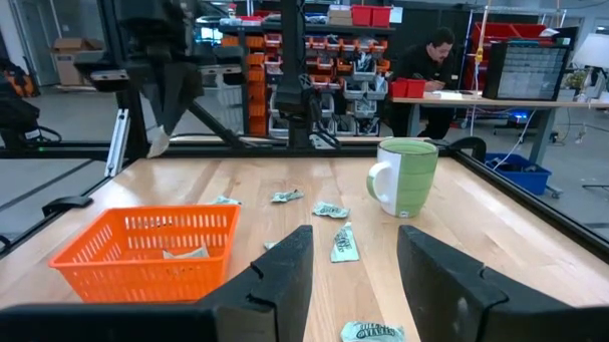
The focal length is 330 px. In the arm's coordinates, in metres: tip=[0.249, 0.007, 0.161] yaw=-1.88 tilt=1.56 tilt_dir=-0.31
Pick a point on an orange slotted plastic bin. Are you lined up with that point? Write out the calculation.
Orange slotted plastic bin: at (112, 266)
Where the gripper would land if it went straight down: below the picture
Error right in the picture: about -0.191 m
Error up in the picture: about 0.139 m
Picture right, in the arm's axes = (cos(yaw), sin(yaw)) = (cos(-1.88), sin(-1.88)) = (-0.304, -0.953)
Picture up, in the arm's axes = (-sin(yaw), cos(yaw)) = (0.953, -0.304)
Move = error right * picture right + error up * picture up = -0.191 * (-0.304, -0.953) + 0.139 * (0.953, -0.304) = (0.191, 0.140) m
Target = tip + move = (0.249, 0.007) + (0.191, 0.140) = (0.440, 0.147) m
Distance to move = sqrt(0.191^2 + 0.140^2) = 0.237 m
Lined up (within 0.02 m)? 0.237 >= 0.02, so no
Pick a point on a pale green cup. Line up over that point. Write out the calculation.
Pale green cup: at (402, 172)
Where the gripper would land if it went straight down: below the picture
Error right in the picture: about 0.101 m
Error up in the picture: about 0.334 m
Picture right, in the arm's axes = (cos(yaw), sin(yaw)) = (cos(-1.88), sin(-1.88)) = (-0.304, -0.953)
Picture up, in the arm's axes = (-sin(yaw), cos(yaw)) = (0.953, -0.304)
Move = error right * picture right + error up * picture up = 0.101 * (-0.304, -0.953) + 0.334 * (0.953, -0.304) = (0.288, -0.198) m
Target = tip + move = (0.249, 0.007) + (0.288, -0.198) = (0.537, -0.191) m
Distance to move = sqrt(0.288^2 + (-0.198)^2) = 0.349 m
Lined up to begin with (within 0.02 m)? 0.349 >= 0.02, so no
